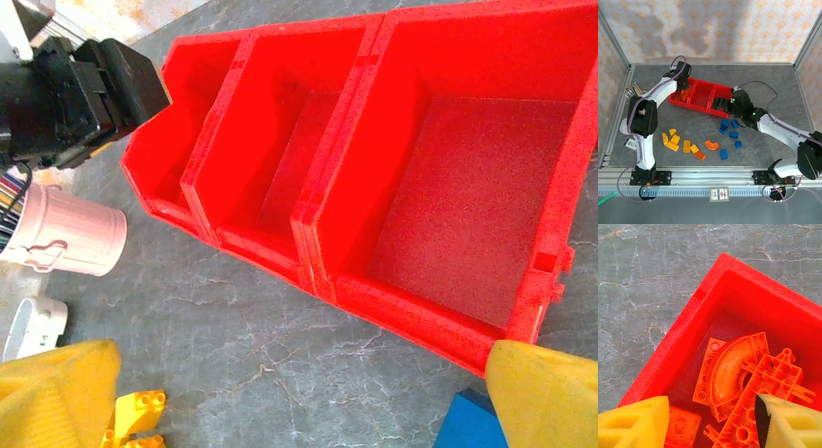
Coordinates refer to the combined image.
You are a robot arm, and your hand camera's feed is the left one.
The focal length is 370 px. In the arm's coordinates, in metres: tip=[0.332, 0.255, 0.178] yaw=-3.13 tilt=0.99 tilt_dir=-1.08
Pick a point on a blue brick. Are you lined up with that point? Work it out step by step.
Blue brick: pixel (472, 424)
Spot straight below the gripper: (445, 361)
Offset right in the image ≈ 0.009 m
Offset up in the image ≈ -0.029 m
Image right, in the arm's axes = (cos(yaw), sin(yaw)) = (cos(-3.13), sin(-3.13)) = (-1.000, -0.012)
Image up, in the arm's axes = (-sin(yaw), cos(yaw)) = (0.012, -1.000)
Move = offset right × image right + offset up × image up = 0.009 × (-1.000, -0.012) + (-0.029) × (0.012, -1.000) = (-0.009, 0.029) m
New position = tip + move = (0.332, 0.255) + (-0.009, 0.029) = (0.323, 0.284) m
Length of the move = √((-0.009)² + 0.029²) = 0.030 m
Lined up (within 0.02 m)? 0.030 ≥ 0.02, so no
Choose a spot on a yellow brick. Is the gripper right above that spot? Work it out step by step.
Yellow brick: pixel (136, 410)
Spot straight below the gripper: (445, 361)
Offset right in the image ≈ -0.269 m
Offset up in the image ≈ -0.038 m
Image right, in the arm's axes = (cos(yaw), sin(yaw)) = (cos(-3.13), sin(-3.13)) = (-1.000, -0.012)
Image up, in the arm's axes = (-sin(yaw), cos(yaw)) = (0.012, -1.000)
Move = offset right × image right + offset up × image up = -0.269 × (-1.000, -0.012) + (-0.038) × (0.012, -1.000) = (0.269, 0.041) m
New position = tip + move = (0.332, 0.255) + (0.269, 0.041) = (0.601, 0.296) m
Length of the move = √(0.269² + 0.041²) = 0.272 m
Lined up (within 0.02 m)? 0.272 ≥ 0.02, so no
